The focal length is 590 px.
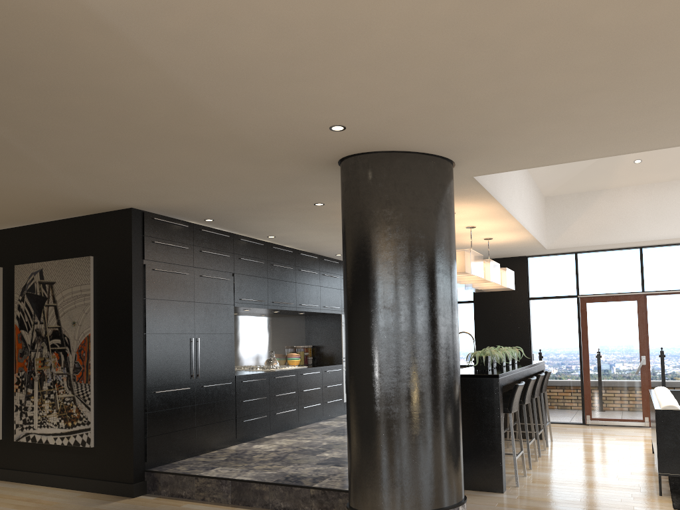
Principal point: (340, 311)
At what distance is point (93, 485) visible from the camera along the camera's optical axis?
18.6ft

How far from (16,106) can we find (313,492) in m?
3.41

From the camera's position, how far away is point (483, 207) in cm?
599

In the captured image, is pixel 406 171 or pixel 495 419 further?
pixel 495 419

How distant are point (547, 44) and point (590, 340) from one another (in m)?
7.35

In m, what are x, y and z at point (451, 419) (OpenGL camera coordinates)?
(0.80, -0.78, -4.20)

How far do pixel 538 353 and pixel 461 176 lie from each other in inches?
220

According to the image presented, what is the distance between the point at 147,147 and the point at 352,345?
76.2 inches

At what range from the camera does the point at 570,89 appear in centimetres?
317

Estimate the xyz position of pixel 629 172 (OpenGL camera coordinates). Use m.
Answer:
(4.04, 1.94, -8.19)

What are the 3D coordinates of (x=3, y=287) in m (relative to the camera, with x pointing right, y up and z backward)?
(-3.68, 0.26, -6.42)

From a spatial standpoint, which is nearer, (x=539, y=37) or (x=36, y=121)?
(x=539, y=37)

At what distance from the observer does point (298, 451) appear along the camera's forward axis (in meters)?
6.35

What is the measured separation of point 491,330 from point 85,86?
26.3 ft

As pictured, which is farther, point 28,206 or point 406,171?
point 28,206

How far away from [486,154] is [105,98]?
8.45 feet

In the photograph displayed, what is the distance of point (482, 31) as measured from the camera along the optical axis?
2547 mm

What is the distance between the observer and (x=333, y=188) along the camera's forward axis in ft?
16.8

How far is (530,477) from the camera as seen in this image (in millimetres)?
5880

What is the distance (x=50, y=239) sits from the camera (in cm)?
611

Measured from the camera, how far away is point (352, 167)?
4194 millimetres

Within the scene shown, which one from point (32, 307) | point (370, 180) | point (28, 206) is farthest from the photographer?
point (32, 307)

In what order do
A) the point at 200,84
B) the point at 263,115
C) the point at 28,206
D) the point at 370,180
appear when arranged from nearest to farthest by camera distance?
the point at 200,84 → the point at 263,115 → the point at 370,180 → the point at 28,206
